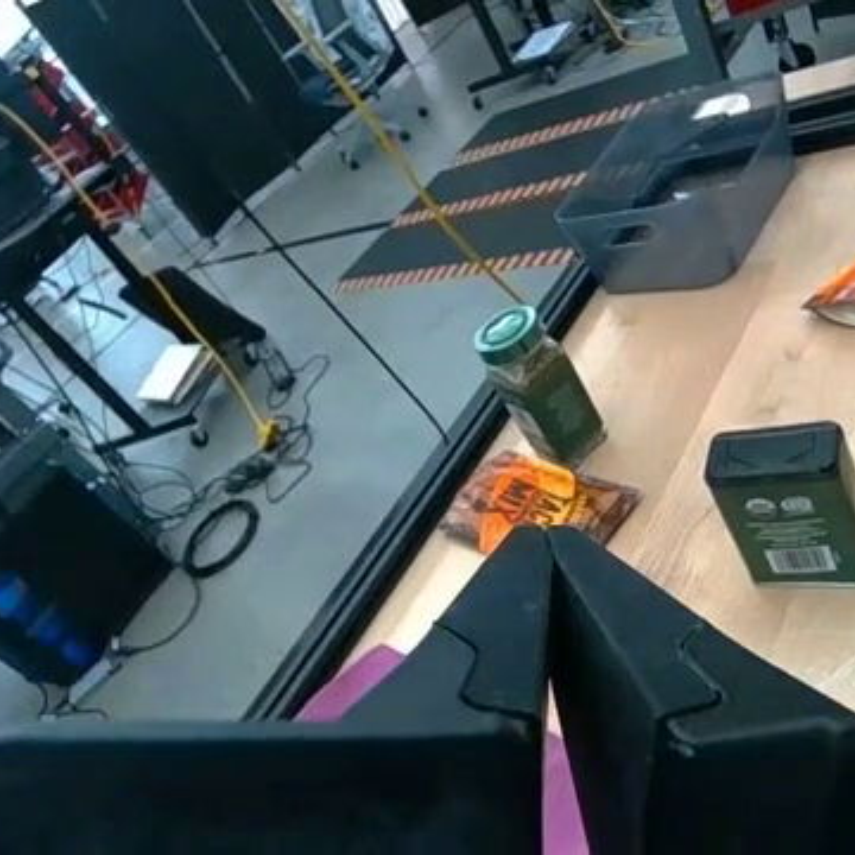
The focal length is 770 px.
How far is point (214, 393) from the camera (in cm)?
342.3
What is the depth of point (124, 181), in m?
3.066
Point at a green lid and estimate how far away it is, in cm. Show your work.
Location: (511, 333)
Edges: (479, 355), (535, 318)
Apparent size = √((535 − 479)² + (355 − 318)²) = 67 px
Physical size ≈ 4.1 cm
Distance from the camera = focal length × physical size / apparent size = 770 × 4.1 / 67 = 47.1 cm
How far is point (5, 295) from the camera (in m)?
2.815
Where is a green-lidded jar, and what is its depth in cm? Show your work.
Location: (533, 376)
Edges: (497, 317), (583, 457)
Apparent size = √((583 − 497)² + (457 − 317)²) = 164 px
Physical size ≈ 11.2 cm
Distance from the camera = focal length × physical size / apparent size = 770 × 11.2 / 164 = 52.6 cm
